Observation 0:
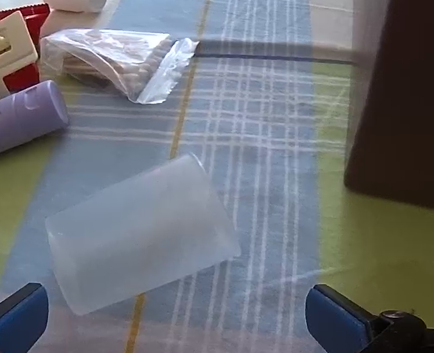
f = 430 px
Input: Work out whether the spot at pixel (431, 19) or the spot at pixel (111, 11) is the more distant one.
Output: The spot at pixel (111, 11).
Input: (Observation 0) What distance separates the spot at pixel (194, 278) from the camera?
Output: ~18.3 cm.
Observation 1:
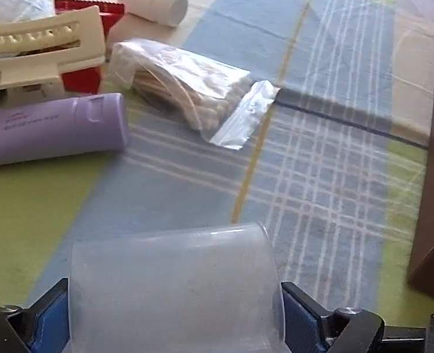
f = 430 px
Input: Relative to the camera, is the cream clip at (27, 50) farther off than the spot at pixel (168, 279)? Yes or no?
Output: Yes.
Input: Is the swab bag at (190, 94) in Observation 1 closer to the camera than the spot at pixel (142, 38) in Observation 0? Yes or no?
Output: Yes.
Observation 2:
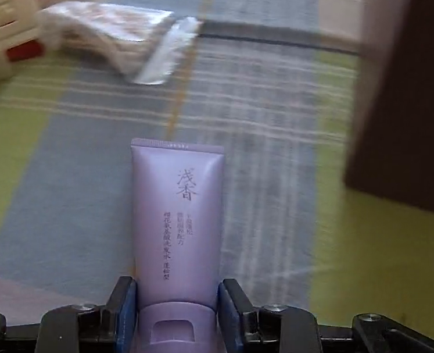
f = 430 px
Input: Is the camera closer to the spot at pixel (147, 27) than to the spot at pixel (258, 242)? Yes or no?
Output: No.
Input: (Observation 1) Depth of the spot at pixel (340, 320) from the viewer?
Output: ~9.7 cm.
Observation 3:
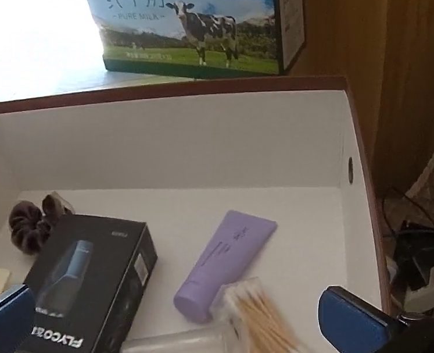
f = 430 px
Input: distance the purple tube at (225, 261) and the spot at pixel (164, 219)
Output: ~8.9 cm.
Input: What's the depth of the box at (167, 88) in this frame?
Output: ~34.0 cm.
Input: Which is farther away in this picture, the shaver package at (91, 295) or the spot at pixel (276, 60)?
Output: The spot at pixel (276, 60).
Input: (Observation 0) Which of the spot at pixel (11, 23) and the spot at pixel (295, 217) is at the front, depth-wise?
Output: The spot at pixel (295, 217).
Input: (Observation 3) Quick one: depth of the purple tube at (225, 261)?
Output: ~32.1 cm.
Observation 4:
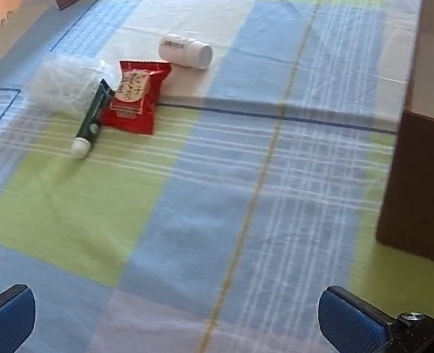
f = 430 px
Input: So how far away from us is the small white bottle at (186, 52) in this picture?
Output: ~38.4 cm.
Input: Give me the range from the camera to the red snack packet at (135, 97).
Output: ~36.2 cm.
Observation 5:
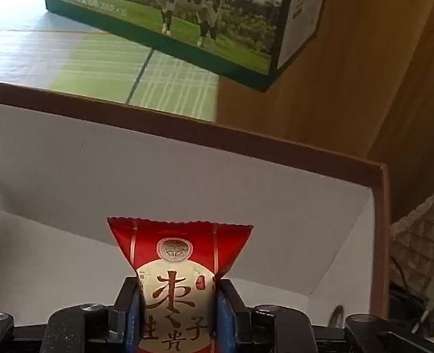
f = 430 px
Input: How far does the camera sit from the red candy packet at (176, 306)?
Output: ~12.2 cm.
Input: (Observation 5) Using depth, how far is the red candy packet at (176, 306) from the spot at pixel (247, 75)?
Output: ~27.0 cm.
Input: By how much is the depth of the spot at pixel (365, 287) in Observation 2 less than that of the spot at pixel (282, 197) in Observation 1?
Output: 3.9 cm.
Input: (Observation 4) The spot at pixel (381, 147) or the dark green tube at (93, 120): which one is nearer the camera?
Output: The spot at pixel (381, 147).
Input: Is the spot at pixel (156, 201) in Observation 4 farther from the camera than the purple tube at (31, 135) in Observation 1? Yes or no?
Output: Yes.
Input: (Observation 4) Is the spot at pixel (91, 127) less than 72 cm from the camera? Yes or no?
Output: Yes.
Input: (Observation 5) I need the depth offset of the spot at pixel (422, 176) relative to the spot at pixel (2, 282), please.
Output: ~47.2 cm.
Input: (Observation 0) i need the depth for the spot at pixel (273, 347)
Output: ~16.3 cm.
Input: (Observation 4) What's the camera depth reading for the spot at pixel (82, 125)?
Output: ~36.3 cm.
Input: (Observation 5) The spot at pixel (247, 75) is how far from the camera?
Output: ~36.0 cm.
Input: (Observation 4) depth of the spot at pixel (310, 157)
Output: ~31.9 cm.
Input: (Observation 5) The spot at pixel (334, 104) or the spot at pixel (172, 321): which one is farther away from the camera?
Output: The spot at pixel (334, 104).
